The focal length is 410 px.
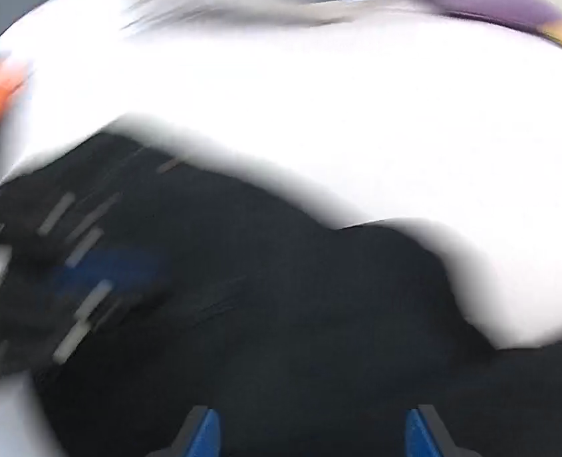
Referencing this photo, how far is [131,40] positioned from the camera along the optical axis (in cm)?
68.7

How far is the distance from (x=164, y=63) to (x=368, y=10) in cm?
39.9

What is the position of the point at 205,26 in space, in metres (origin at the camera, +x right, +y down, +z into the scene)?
(-0.140, -0.376, 0.679)

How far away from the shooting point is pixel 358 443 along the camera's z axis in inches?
7.83

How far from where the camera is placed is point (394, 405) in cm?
21.2

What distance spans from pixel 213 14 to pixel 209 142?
1.563 ft

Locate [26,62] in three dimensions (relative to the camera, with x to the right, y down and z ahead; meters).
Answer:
(-0.545, -0.384, 0.707)

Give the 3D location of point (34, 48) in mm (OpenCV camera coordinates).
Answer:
(-540, -420, 721)

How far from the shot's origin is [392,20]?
0.66 metres

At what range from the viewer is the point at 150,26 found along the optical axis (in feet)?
2.42

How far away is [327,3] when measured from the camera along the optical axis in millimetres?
631

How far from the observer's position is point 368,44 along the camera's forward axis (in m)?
0.56

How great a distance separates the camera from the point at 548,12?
2.176ft

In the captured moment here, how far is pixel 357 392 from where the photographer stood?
0.22 metres

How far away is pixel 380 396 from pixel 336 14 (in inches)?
25.88

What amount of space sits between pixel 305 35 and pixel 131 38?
0.34 meters
